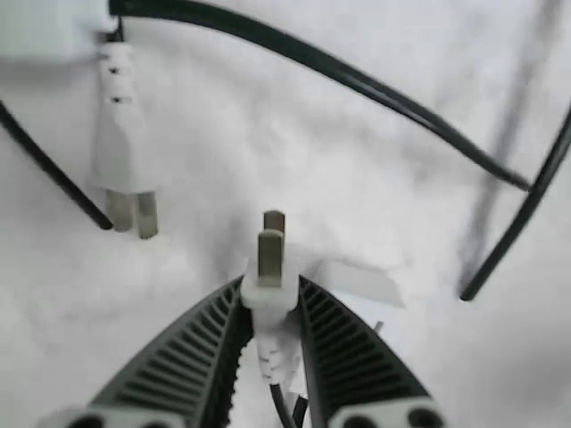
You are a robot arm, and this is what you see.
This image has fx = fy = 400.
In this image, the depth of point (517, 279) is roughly 0.144 metres.
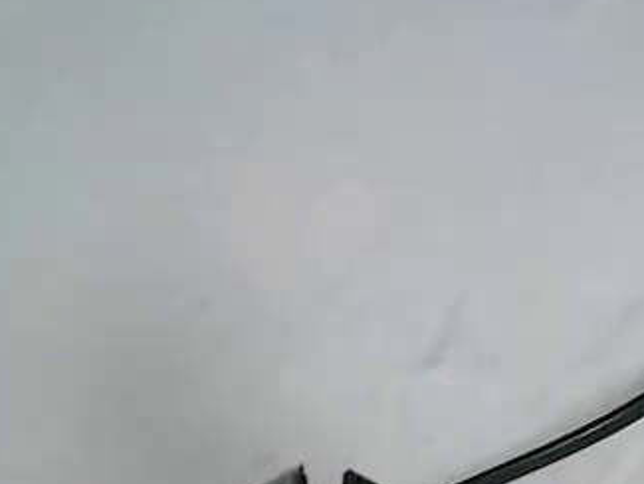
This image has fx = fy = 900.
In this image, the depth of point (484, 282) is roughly 0.223 metres.
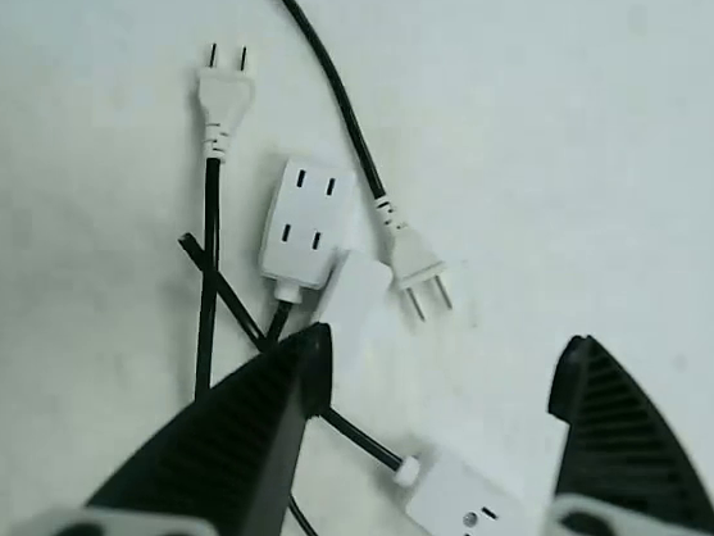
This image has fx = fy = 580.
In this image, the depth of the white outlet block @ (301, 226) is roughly 0.231 metres.
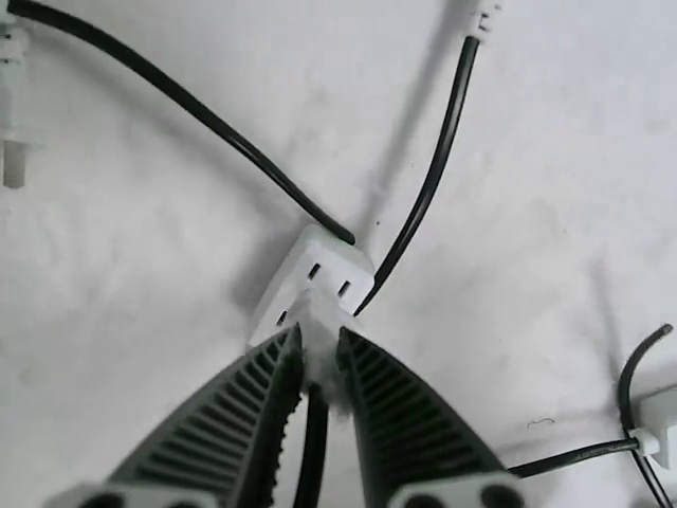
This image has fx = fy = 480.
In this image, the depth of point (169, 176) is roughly 0.171 metres.
